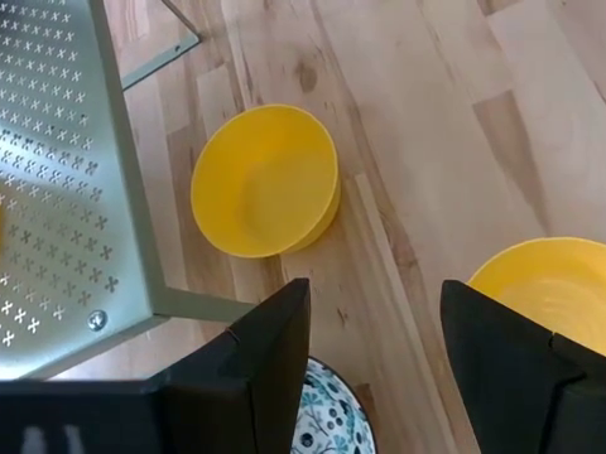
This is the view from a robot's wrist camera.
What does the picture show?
Black gripper fingers over a wooden surface with two yellow bowls, a patterned dish and a perforated metal rack.

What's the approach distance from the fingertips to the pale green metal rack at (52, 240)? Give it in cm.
8.8 centimeters in the pointing direction.

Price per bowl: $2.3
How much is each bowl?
$2.3 per bowl

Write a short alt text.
Robot gripper above a wooden tabletop with bowls, a patterned dish and a metal rack.

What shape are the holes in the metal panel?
Small crosses

